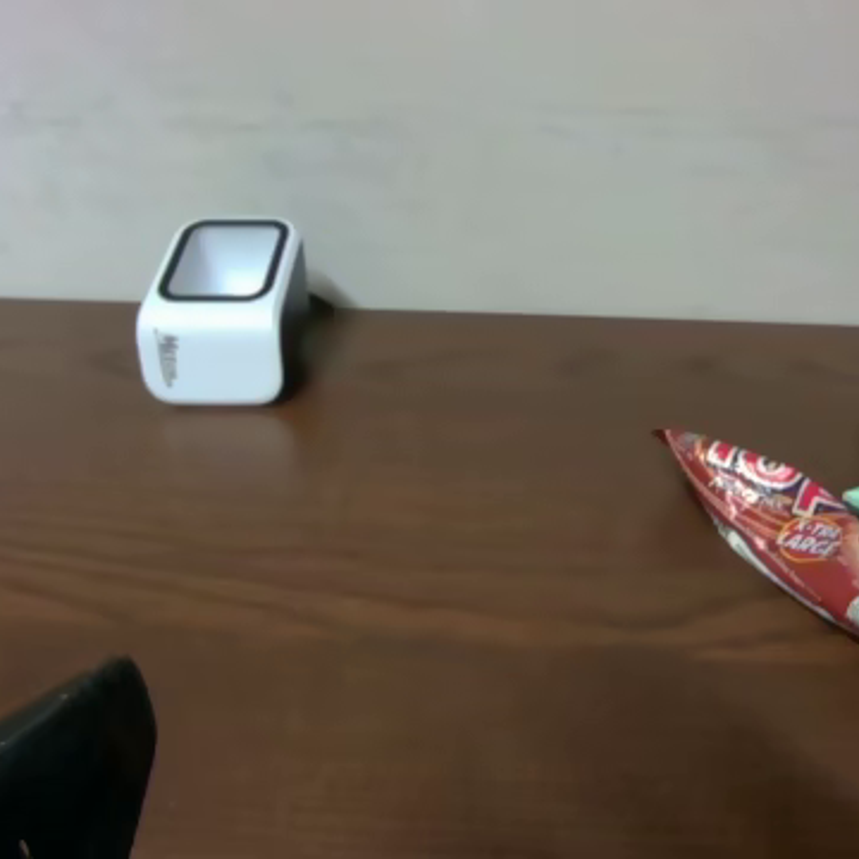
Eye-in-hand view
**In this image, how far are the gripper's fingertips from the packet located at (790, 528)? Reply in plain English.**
Straight-line range from the fingertips to the packet located at (790, 528): 28.3 centimeters.

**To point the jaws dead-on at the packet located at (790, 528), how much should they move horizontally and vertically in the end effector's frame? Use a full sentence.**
The in-plane displacement from the gripper axis to the packet located at (790, 528) amounts to 12.3 centimeters right and 11.6 centimeters down.

